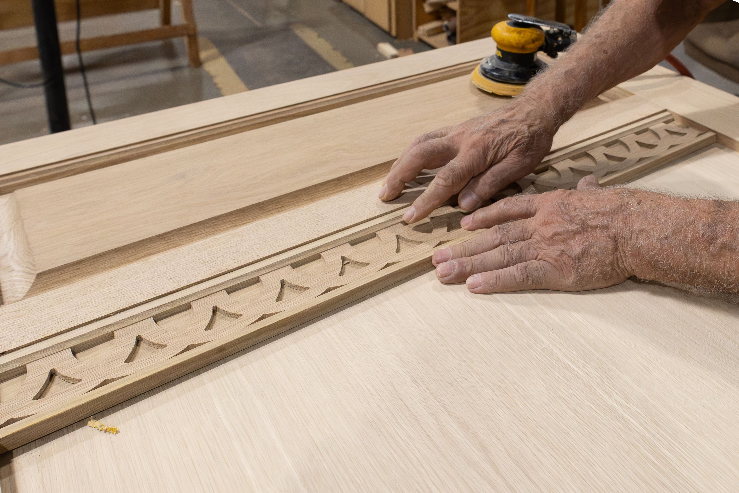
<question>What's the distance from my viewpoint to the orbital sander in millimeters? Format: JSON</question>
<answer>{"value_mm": 1089}</answer>
